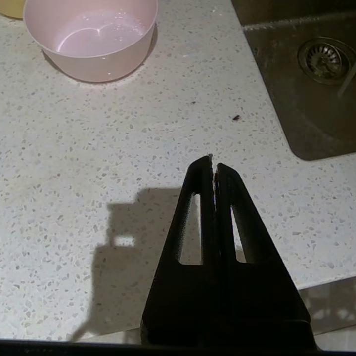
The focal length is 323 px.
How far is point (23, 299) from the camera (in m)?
0.24
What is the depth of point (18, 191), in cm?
27.4
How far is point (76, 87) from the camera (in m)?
0.32
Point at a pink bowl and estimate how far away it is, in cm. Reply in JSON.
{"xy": [92, 37], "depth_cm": 33.9}
